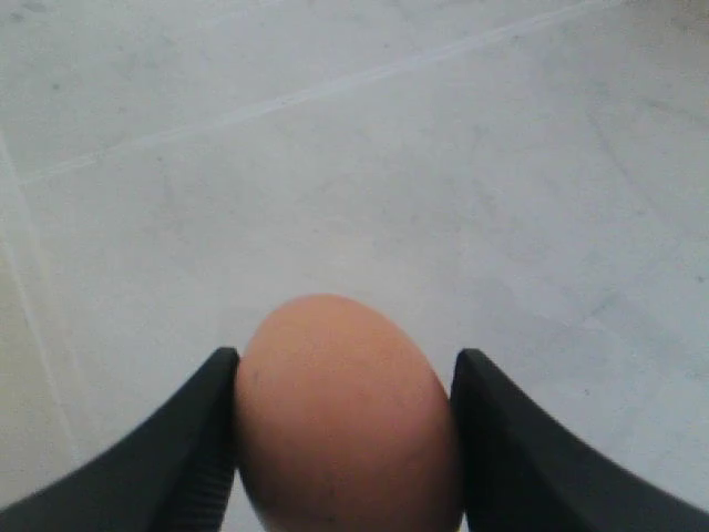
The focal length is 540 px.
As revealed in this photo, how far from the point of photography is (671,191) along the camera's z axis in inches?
5.62

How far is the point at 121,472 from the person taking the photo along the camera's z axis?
0.07 meters

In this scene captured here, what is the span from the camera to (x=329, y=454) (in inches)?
3.30

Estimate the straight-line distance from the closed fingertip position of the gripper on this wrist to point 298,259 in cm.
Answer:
5.0

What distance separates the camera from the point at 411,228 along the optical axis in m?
0.15

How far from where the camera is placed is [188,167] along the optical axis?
16.1 cm

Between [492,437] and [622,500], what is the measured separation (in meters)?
0.03

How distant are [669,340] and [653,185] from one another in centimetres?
4.2

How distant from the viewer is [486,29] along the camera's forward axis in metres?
0.14

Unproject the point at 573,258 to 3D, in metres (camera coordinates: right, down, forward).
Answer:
(0.060, 0.004, 0.148)

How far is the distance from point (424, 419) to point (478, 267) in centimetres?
7.0

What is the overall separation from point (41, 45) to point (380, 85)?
4.00 inches

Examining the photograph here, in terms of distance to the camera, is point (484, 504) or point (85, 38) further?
point (85, 38)

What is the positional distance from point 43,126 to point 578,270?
161 mm

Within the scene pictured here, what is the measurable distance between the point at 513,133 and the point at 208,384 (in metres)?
0.10

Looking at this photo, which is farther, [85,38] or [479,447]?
[85,38]

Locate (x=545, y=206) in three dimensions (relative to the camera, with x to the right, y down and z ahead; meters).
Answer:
(0.052, -0.010, 0.148)

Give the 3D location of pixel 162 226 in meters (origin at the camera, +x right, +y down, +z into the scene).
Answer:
(-0.057, -0.005, 0.164)

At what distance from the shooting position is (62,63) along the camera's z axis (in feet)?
0.53

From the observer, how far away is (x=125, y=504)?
0.07 metres

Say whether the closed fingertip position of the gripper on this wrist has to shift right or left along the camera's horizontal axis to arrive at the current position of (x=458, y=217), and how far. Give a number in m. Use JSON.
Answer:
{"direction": "right", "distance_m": 0.030}

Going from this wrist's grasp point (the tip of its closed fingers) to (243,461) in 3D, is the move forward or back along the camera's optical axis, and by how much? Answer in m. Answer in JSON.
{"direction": "back", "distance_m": 0.025}

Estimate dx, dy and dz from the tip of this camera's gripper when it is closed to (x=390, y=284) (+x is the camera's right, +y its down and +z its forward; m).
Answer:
(0.011, -0.020, 0.036)

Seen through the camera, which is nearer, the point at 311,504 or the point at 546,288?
the point at 311,504

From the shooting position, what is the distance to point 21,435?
176 millimetres
